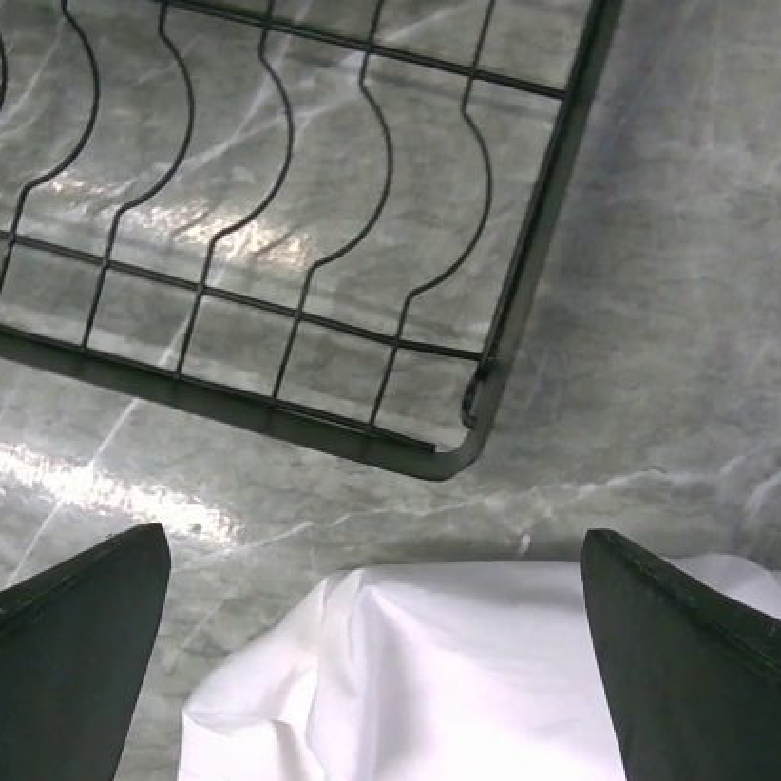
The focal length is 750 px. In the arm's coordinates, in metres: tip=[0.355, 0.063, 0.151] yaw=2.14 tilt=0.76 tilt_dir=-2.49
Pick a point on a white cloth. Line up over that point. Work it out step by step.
White cloth: at (405, 751)
Going straight down, the gripper lands at: (407, 476)
Gap right in the image ≈ -0.004 m
Gap up in the image ≈ -0.116 m
Image right, in the arm's axes = (cos(yaw), sin(yaw)) = (cos(2.14), sin(2.14)) = (-0.539, 0.842)
Image up, in the arm's axes = (-sin(yaw), cos(yaw)) = (-0.842, -0.539)
Move = gap right * image right + gap up * image up = -0.004 * (-0.539, 0.842) + (-0.116) * (-0.842, -0.539) = (0.100, 0.059) m
Target = tip + move = (0.355, 0.063) + (0.100, 0.059) = (0.455, 0.122) m
Distance to move = sqrt(0.100^2 + 0.059^2) = 0.116 m
Lined up before the move (within 0.02 m)? 0.116 >= 0.02, so no
